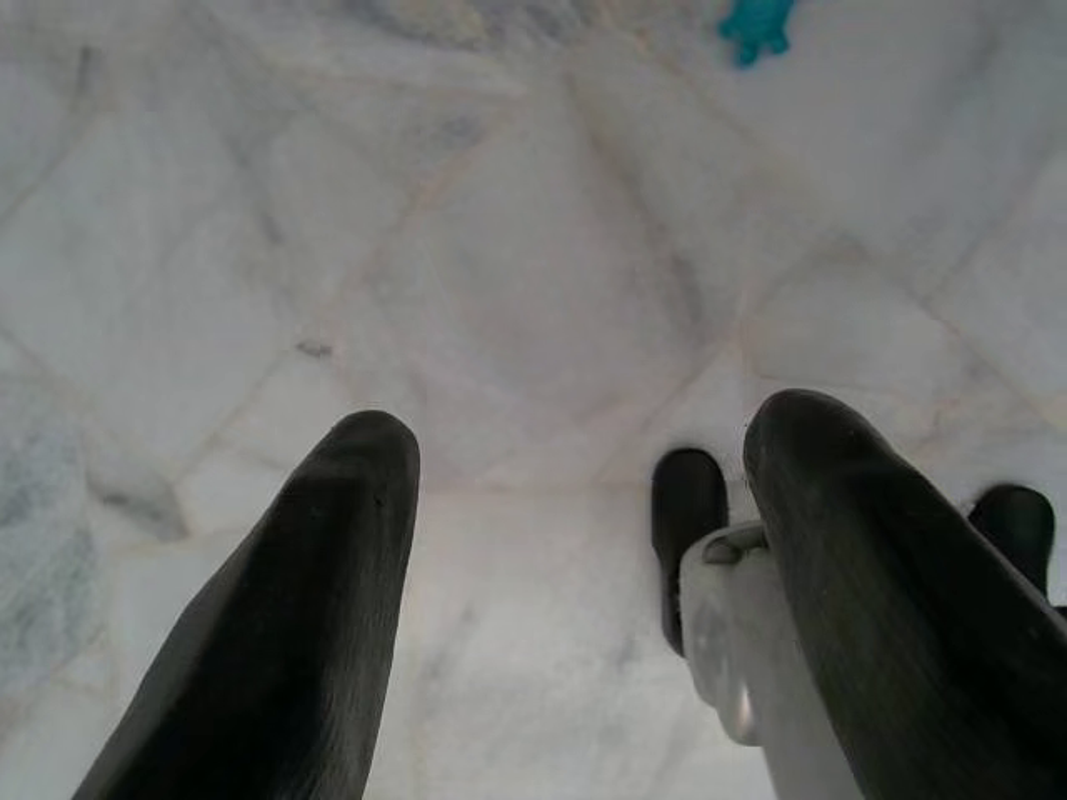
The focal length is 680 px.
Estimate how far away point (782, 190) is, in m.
0.626
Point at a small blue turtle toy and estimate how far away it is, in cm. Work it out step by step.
Location: (754, 25)
Endpoints: (721, 34), (786, 34)
Apparent size = 786 - 721 = 65 px
Physical size ≈ 5.8 cm
Depth = focal length · physical size / apparent size = 680 · 5.8 / 65 = 60.7 cm
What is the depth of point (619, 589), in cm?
64.3
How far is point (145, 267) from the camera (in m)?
0.678
